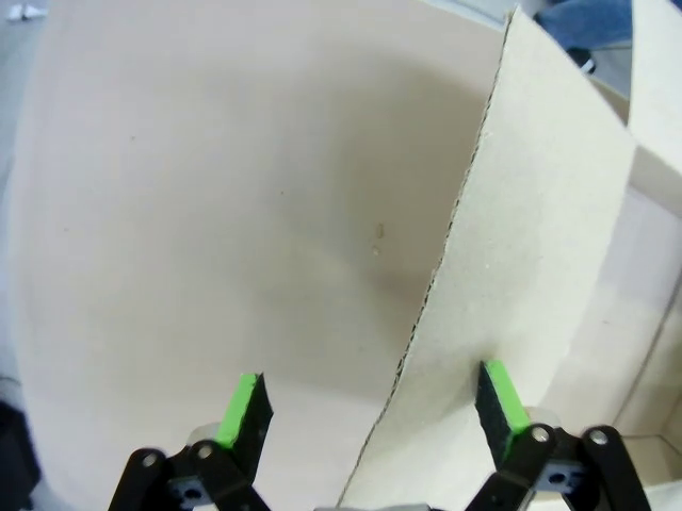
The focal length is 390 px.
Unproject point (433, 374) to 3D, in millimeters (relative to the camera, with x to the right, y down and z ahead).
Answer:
(32, 40, 130)

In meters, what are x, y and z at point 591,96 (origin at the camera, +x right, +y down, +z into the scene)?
(0.102, -0.067, 0.124)

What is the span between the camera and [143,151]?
0.25m

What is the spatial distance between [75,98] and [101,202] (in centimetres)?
8.9

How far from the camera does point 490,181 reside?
117 mm

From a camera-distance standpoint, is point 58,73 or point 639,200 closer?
point 58,73

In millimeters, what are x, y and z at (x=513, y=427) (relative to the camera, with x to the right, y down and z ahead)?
(52, 50, 102)

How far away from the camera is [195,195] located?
0.839 feet

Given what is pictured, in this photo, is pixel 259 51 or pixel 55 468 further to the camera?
pixel 55 468

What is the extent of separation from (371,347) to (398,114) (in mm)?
171

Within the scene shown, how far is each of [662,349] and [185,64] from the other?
522 millimetres

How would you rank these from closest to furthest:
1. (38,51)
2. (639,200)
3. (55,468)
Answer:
1. (38,51)
2. (639,200)
3. (55,468)

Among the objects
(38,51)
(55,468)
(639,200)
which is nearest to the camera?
(38,51)

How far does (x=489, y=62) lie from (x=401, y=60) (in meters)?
0.07

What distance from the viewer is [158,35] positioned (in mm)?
225

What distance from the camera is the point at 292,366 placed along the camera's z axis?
29.0 cm

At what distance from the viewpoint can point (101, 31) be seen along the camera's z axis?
0.22m

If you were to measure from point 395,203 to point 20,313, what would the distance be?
0.35 meters

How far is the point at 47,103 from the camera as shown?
0.755ft

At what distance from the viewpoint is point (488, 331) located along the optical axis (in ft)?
0.44

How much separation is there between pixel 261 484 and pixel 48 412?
0.24 meters

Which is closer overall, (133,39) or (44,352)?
(133,39)

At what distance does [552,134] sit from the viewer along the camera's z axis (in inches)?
4.75
